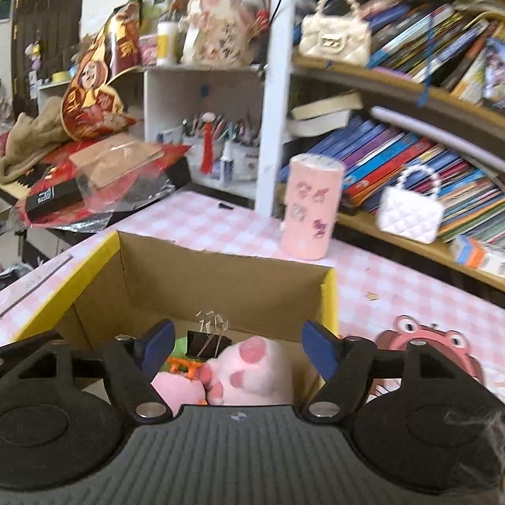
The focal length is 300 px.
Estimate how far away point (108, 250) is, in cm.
30.2
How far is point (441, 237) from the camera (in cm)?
50.6
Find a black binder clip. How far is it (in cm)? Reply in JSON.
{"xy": [204, 344], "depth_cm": 28.4}
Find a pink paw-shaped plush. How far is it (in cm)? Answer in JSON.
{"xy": [252, 367], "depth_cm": 23.1}
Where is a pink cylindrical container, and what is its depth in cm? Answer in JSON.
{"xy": [311, 207], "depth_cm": 44.9}
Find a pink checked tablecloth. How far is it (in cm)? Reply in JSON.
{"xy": [208, 225], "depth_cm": 57.9}
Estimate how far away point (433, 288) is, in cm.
45.4
